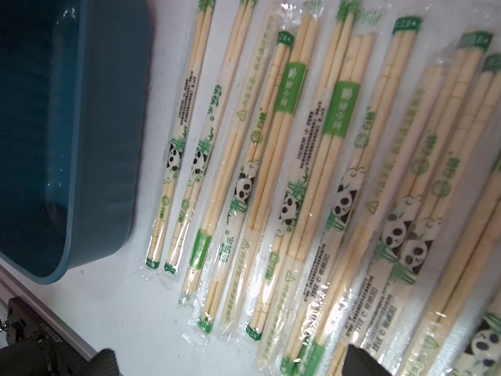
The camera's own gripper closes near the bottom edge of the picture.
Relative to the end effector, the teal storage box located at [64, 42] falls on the left.
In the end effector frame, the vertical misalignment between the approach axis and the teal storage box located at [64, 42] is 4.7 in up.
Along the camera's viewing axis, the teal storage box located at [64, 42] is 10.5 in out.
